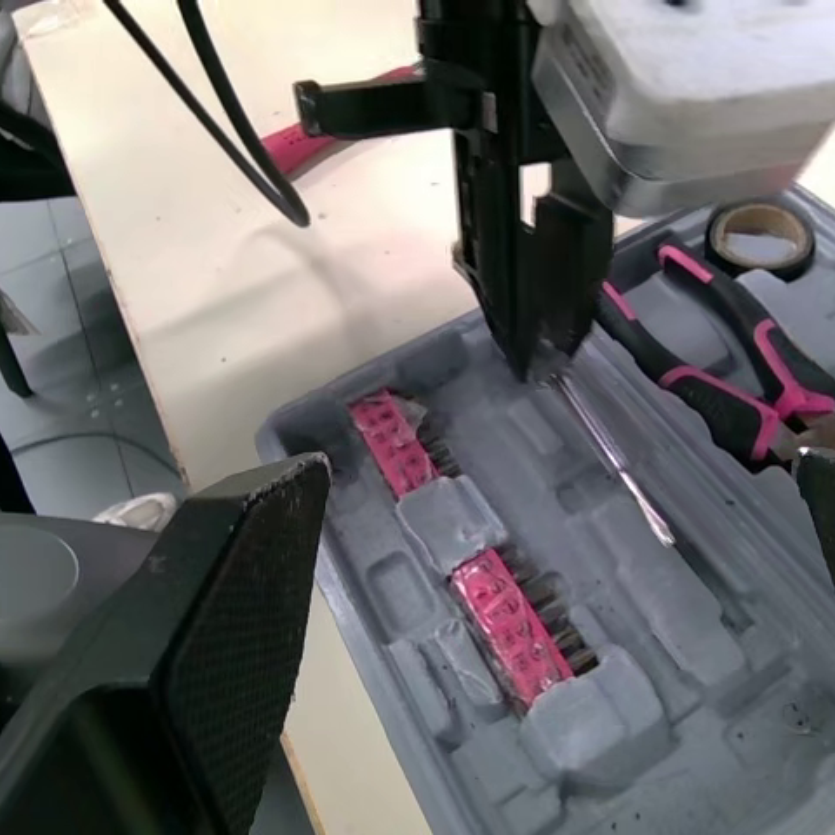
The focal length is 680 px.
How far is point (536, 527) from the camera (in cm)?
22.3
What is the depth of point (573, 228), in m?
0.181
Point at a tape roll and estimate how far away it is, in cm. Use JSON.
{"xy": [759, 235], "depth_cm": 29.1}
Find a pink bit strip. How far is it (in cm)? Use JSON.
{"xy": [470, 583], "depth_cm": 20.8}
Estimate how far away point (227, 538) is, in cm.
6.8
